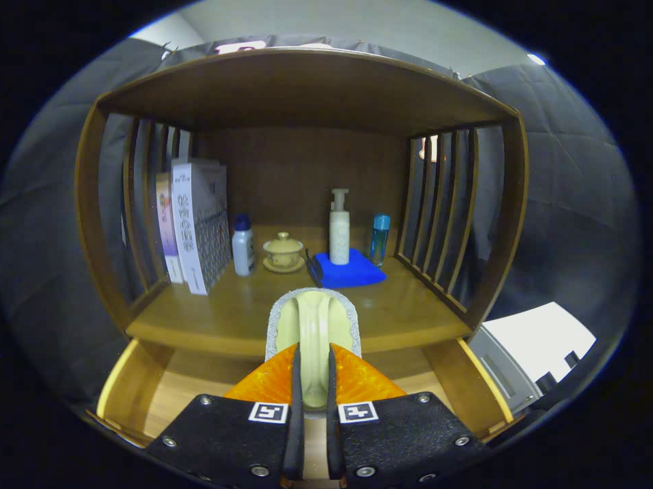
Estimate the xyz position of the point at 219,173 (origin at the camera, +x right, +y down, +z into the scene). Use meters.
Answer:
(-0.209, -0.164, 0.384)

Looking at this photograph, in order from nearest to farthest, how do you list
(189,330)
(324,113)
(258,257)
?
(189,330) < (324,113) < (258,257)

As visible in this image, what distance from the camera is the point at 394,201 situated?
53.6 cm

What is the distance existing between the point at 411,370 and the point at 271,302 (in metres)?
0.291

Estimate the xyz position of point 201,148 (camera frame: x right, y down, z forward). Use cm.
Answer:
(-29.6, -27.1, 42.7)

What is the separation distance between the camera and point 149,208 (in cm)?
28.6

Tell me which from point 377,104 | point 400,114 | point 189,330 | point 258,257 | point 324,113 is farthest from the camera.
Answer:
point 258,257

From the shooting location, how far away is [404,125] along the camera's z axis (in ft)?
1.229

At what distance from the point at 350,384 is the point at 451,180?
396 mm

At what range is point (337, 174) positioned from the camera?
496 millimetres

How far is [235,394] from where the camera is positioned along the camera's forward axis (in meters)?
0.070

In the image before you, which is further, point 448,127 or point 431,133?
point 431,133

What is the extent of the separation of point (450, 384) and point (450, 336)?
0.111 m

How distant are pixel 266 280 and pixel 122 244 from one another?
27.8 centimetres

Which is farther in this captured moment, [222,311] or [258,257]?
[258,257]

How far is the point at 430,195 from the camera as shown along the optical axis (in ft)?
1.392

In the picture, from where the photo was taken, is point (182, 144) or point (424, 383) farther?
point (182, 144)

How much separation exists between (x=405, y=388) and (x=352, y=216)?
0.441m

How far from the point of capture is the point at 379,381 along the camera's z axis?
0.084 meters

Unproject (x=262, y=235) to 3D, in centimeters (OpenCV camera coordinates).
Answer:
(-15.2, -2.6, 52.1)

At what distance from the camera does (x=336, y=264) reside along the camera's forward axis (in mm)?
462

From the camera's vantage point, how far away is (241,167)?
0.460 meters

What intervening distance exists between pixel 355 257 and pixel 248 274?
0.237 meters
